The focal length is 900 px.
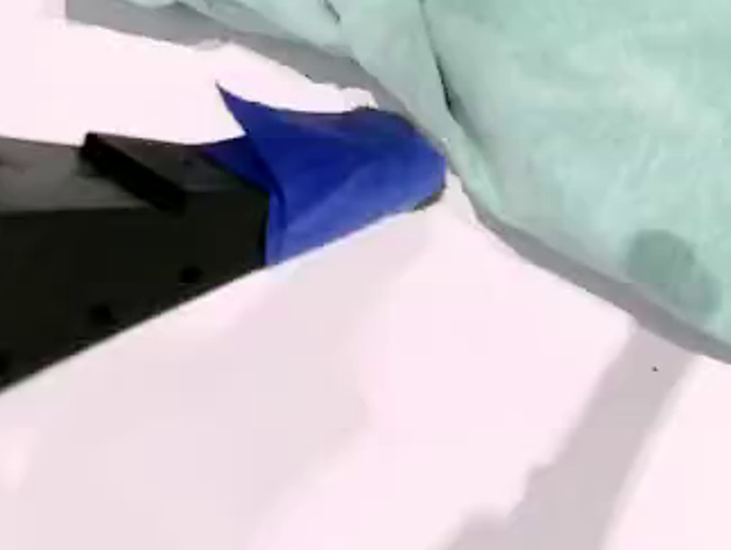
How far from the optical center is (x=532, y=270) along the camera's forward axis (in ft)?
0.501

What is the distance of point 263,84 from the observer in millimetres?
188

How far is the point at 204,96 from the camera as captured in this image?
0.198 metres

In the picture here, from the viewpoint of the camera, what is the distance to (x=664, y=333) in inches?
5.38

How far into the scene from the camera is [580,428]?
14.0cm
